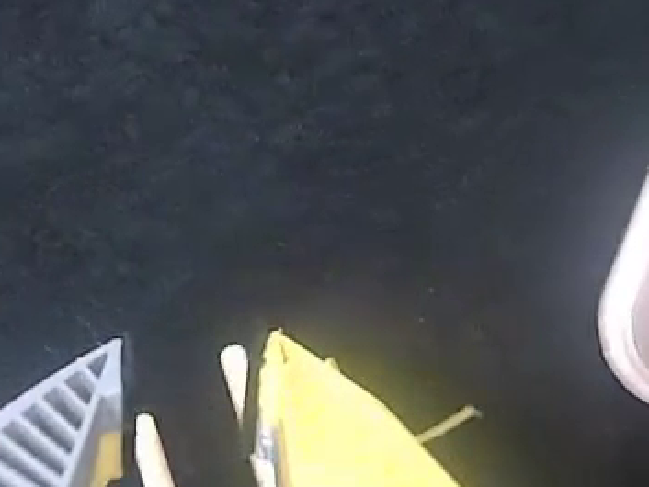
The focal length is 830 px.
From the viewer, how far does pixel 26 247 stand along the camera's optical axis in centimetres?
17.6

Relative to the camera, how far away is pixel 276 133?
0.649ft

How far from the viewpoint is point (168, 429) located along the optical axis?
178mm

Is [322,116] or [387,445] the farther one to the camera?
[322,116]

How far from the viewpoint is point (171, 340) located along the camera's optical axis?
0.181 m

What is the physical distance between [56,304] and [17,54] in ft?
0.191

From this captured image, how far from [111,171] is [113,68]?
0.081 ft

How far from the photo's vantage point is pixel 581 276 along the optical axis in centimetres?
21.3

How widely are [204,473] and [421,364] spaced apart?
0.183 ft

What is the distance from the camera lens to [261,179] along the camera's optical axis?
0.638 feet

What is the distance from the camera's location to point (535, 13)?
22.4 cm

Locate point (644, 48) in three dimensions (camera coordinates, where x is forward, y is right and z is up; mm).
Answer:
(231, 82, 51)

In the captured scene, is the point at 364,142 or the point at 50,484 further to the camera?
the point at 364,142

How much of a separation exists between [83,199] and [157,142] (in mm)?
22

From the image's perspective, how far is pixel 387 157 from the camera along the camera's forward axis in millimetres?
205

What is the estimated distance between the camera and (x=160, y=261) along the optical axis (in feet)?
0.604

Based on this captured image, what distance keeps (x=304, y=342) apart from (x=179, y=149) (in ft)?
0.173

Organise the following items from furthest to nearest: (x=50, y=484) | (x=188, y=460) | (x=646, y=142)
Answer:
(x=646, y=142), (x=188, y=460), (x=50, y=484)

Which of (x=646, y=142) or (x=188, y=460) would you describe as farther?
(x=646, y=142)

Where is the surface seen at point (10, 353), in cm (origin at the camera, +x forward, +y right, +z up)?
(17.1, -6.7, -2.4)

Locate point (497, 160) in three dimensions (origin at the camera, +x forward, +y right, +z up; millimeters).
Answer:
(213, 42, 20)

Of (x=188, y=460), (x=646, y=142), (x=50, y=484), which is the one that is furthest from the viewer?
(x=646, y=142)
